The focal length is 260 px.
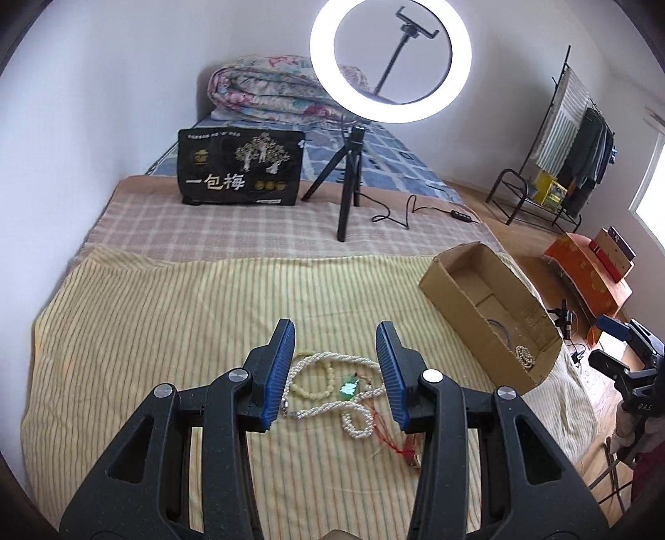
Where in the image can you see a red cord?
[397,450]

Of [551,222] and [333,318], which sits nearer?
[333,318]

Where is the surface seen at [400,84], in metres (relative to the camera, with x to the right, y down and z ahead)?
(0.438, -1.160, 1.335)

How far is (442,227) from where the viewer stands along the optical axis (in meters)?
0.576

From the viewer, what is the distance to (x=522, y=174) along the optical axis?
1662 mm

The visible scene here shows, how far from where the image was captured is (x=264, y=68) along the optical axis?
0.774m

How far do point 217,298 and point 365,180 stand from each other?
0.550 meters

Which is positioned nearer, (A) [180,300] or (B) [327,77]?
(A) [180,300]

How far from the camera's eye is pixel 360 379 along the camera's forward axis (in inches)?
10.62

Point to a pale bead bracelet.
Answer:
[311, 389]

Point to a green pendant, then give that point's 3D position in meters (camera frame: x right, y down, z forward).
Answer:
[348, 389], at (0.017, 0.138, 0.255)

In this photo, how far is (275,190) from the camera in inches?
17.95

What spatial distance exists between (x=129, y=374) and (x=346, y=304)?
290mm

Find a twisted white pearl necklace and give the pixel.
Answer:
(328,361)

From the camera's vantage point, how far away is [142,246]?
12.62 inches

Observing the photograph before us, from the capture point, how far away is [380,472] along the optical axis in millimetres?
193

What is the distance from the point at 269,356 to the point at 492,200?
2.237 meters

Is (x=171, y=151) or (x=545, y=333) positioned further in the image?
(x=171, y=151)

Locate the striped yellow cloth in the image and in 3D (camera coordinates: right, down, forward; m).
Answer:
(175, 315), at (-0.191, 0.064, 0.262)

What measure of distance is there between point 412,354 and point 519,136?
252.3 centimetres

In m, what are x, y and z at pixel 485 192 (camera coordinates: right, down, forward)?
(1.414, -0.656, 2.021)

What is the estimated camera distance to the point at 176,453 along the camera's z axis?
0.047 m
